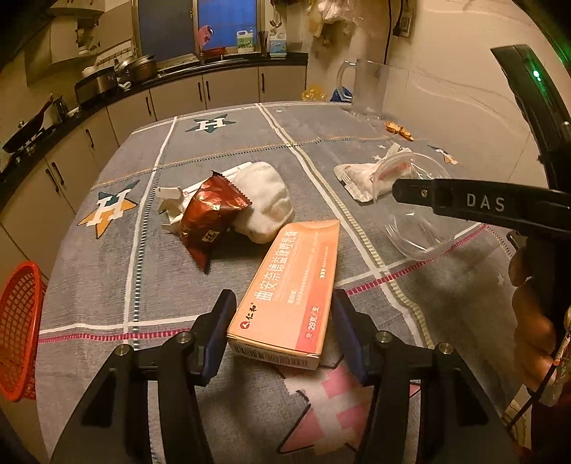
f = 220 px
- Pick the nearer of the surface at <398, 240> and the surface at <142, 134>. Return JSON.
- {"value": "surface at <398, 240>"}
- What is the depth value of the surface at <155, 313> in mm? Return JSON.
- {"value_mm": 139}
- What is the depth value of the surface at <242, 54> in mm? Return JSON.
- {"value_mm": 1347}
